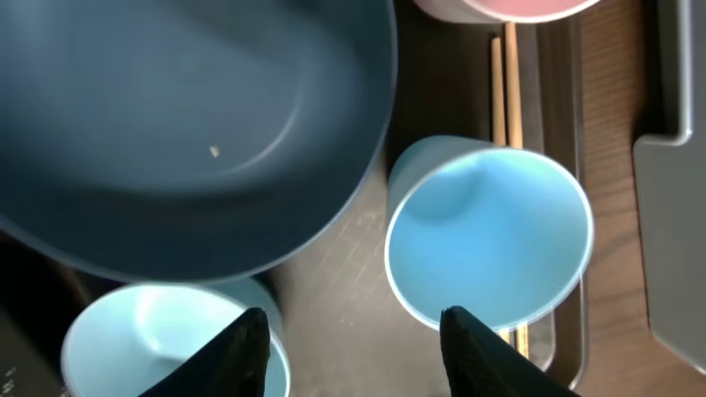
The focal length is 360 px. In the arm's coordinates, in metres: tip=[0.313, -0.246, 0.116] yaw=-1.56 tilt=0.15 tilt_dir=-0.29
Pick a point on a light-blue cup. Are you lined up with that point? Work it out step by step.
Light-blue cup: at (489, 242)
Spot straight below the gripper: (344, 192)
Error right in the picture ≈ 0.074 m
Error up in the picture ≈ -0.016 m
Picture right, in the arm's axes = (cos(yaw), sin(yaw)) = (cos(-1.56), sin(-1.56)) = (0.011, -1.000)
Picture up, in the arm's axes = (-sin(yaw), cos(yaw)) = (1.000, 0.011)
Move = error right × picture right + error up × picture up = 0.074 × (0.011, -1.000) + (-0.016) × (1.000, 0.011) = (-0.015, -0.074) m
Goal = tip + move = (0.313, -0.246) + (-0.015, -0.074) = (0.298, -0.320) m
Length of the move = √((-0.015)² + (-0.074)²) = 0.076 m
Lined up (within 0.02 m)? 0.076 ≥ 0.02, so no
